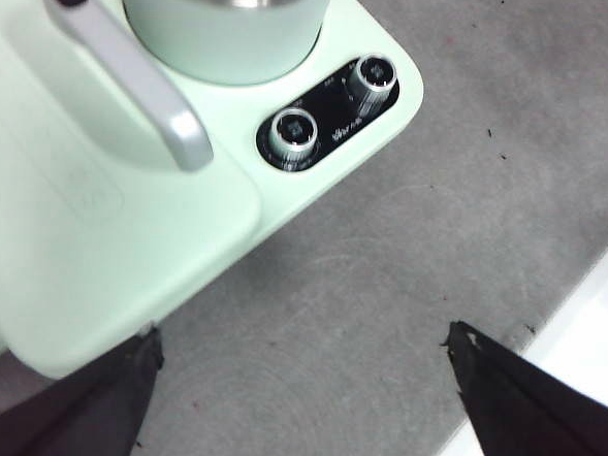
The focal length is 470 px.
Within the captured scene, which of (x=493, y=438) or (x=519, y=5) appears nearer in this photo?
(x=493, y=438)

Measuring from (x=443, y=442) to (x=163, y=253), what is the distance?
9.88 inches

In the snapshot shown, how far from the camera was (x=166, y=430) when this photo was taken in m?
0.326

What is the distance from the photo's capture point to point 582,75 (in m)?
0.494

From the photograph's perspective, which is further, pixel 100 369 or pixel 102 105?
pixel 102 105

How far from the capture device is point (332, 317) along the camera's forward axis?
369 millimetres

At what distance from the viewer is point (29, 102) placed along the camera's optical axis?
0.286 meters

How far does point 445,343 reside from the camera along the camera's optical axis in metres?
0.379

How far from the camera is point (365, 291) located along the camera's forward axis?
1.247ft

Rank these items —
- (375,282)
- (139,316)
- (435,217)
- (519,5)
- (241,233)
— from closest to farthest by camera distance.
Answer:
(139,316), (241,233), (375,282), (435,217), (519,5)

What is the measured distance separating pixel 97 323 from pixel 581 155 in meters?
0.454

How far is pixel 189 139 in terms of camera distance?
268 mm

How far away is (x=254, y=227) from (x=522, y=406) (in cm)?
22.3

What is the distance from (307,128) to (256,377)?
0.606 ft

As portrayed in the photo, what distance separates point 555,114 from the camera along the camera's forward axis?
47.3 centimetres

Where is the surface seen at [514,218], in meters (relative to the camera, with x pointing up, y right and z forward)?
(0.009, 0.192, 0.427)

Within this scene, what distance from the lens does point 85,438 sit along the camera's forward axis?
0.089 m

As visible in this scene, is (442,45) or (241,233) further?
(442,45)

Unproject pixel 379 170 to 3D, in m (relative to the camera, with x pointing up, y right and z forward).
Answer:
(0.051, 0.067, 0.417)

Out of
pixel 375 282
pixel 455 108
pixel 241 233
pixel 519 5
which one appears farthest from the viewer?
pixel 519 5

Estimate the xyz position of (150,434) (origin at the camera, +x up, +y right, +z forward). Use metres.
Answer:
(-0.142, -0.105, 0.324)

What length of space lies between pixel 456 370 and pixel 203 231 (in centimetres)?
19.7

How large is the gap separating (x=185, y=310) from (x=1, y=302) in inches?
4.97
